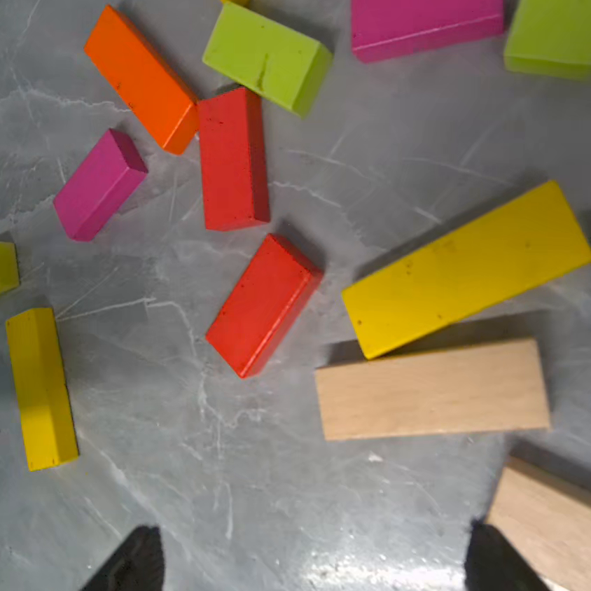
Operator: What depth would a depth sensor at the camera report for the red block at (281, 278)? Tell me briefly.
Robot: The red block at (281, 278) sits 21.5 cm from the camera.
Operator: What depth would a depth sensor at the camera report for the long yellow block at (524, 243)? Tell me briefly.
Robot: The long yellow block at (524, 243) sits 16.9 cm from the camera.
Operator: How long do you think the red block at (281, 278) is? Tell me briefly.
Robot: Taking its longest dimension, the red block at (281, 278) measures about 6.1 cm.
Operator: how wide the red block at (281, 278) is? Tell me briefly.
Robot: The red block at (281, 278) is approximately 3.2 cm in width.
